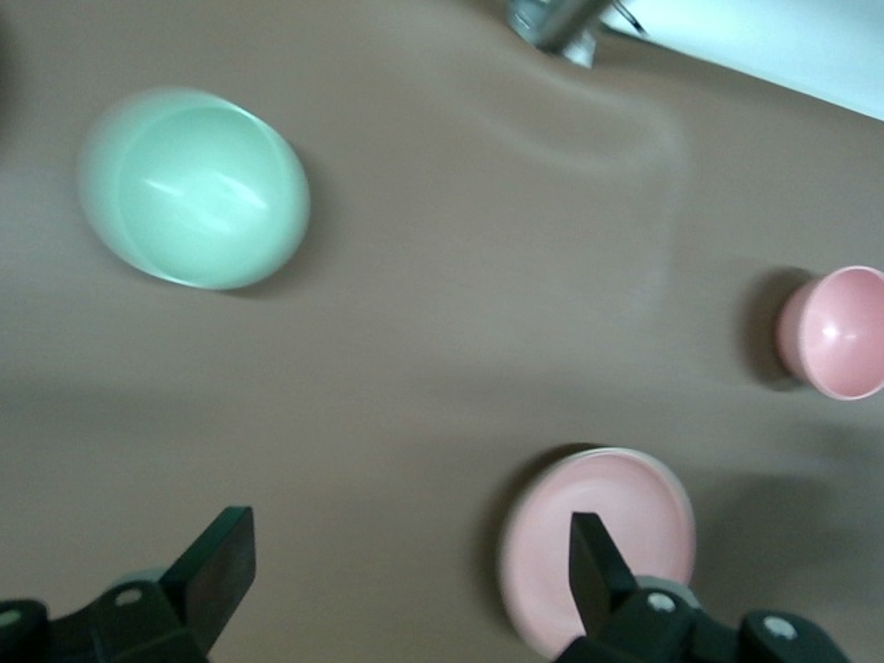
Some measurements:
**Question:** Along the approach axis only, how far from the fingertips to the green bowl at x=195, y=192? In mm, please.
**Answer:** Around 266 millimetres forward.

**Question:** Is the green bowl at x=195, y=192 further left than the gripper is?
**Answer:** Yes.

